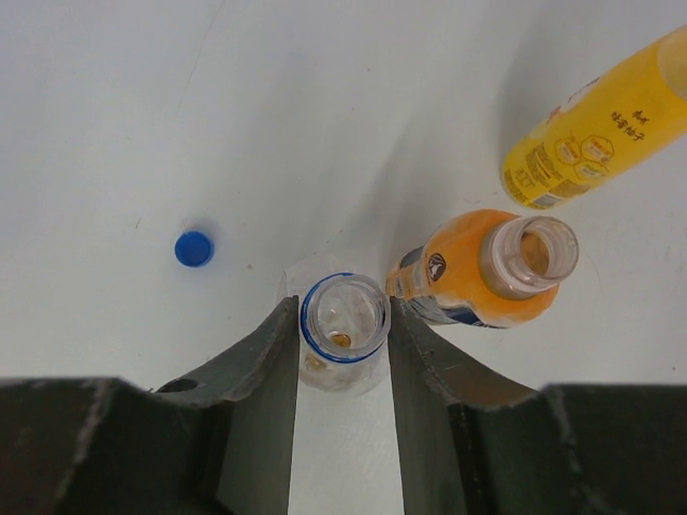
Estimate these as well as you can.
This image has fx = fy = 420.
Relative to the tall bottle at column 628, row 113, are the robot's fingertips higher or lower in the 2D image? lower
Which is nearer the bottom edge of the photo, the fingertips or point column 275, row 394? point column 275, row 394
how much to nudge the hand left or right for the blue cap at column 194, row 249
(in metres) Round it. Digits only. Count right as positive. -0.13
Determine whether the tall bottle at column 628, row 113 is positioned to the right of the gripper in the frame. yes
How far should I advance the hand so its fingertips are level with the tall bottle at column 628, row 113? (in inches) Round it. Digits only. 5
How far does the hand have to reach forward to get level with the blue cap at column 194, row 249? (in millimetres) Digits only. 151
